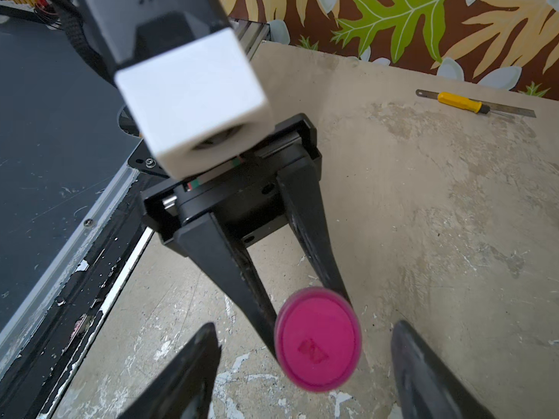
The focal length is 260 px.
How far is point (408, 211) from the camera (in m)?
0.360
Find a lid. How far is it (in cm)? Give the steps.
Pixel: (316, 326)
Edges: (275, 339), (360, 339)
Size in the image = 360 − 275 = 85 px
Real size ≈ 3.2 cm
Distance = focal length × real size / size in the image = 260 × 3.2 / 85 = 9.8 cm
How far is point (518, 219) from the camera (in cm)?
36.4
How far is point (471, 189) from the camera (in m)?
0.385
